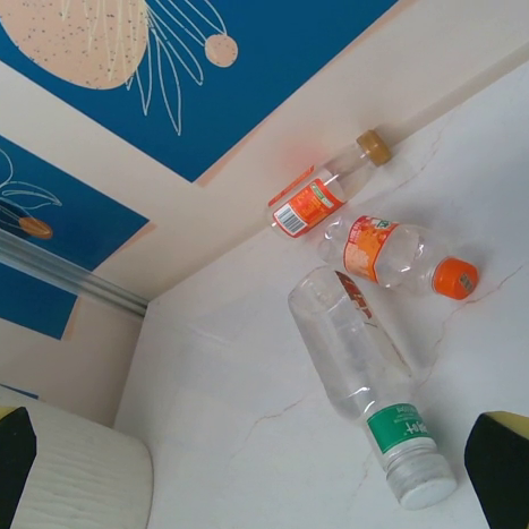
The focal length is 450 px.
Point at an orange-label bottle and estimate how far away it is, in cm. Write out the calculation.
Location: (370, 232)
Edges: (356, 274), (377, 219)
Apparent size = √((377 - 356)² + (274 - 219)²) = 59 px
Actual size ≈ 5.3 cm
Depth = focal length × actual size / apparent size = 450 × 5.3 / 59 = 40.4 cm
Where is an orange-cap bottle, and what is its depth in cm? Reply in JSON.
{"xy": [398, 255], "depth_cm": 36.9}
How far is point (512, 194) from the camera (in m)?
0.361
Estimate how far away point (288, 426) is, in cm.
44.7
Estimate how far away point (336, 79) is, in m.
0.465
